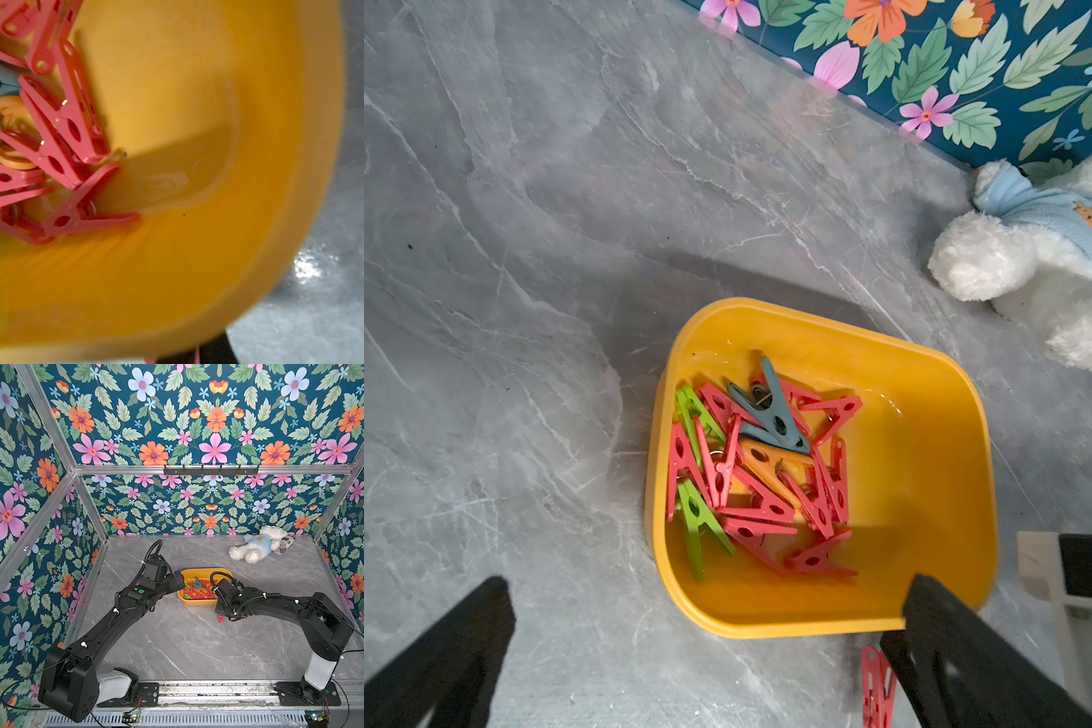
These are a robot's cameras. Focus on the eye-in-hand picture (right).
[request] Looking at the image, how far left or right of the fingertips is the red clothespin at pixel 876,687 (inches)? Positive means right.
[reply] 4.2
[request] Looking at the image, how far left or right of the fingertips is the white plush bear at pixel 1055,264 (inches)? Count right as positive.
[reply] 12.5
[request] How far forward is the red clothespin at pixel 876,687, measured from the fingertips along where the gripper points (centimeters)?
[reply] 8.9
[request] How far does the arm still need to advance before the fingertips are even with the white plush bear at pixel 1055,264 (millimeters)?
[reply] 317
